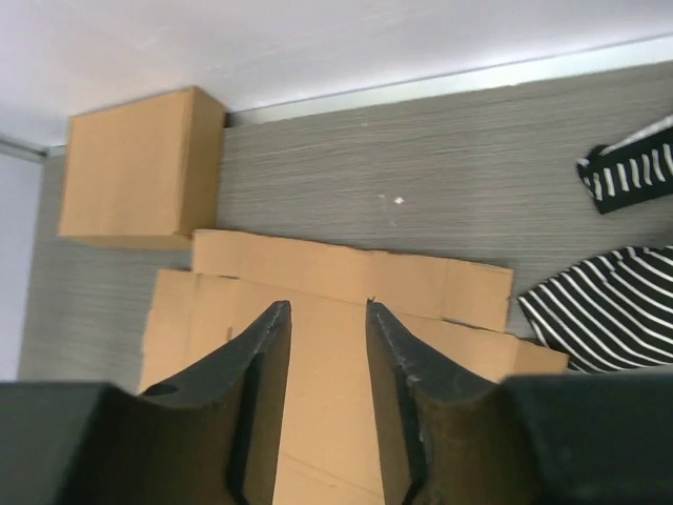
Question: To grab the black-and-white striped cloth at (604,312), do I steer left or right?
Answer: right

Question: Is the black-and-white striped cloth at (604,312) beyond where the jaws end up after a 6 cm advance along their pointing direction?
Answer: yes

